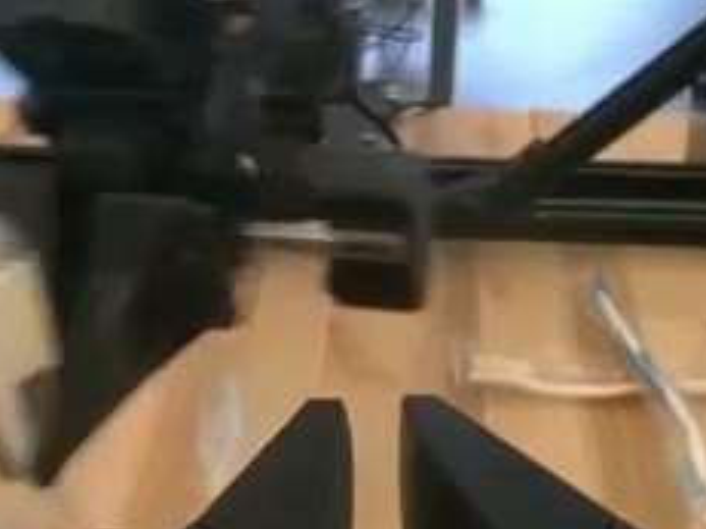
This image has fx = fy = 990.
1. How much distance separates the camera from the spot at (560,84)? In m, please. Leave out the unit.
2.676
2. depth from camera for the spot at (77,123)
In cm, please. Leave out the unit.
27.6
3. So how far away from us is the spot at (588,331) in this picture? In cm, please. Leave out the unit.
57.0
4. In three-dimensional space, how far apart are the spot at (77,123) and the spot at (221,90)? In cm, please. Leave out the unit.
4.2
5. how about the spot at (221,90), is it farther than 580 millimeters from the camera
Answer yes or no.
No.
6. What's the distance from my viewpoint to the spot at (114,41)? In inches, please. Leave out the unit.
9.6
